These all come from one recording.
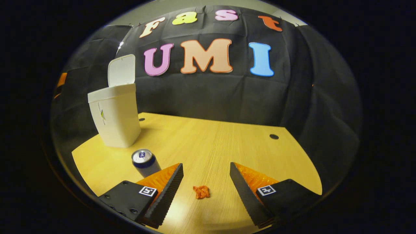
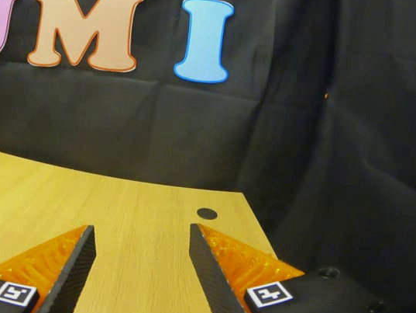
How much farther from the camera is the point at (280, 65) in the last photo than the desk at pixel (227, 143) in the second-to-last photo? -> 31.1cm
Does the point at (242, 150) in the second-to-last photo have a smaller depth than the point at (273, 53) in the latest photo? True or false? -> true
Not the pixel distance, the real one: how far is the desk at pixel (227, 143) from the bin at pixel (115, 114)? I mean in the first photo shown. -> about 47.7cm
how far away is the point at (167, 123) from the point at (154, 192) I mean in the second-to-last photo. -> about 61.3cm
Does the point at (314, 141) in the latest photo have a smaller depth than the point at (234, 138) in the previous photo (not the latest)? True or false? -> false
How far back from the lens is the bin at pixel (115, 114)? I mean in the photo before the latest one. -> about 28.3cm
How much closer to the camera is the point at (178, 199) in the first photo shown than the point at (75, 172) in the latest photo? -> 50.8cm
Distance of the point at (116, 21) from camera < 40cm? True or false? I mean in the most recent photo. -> false
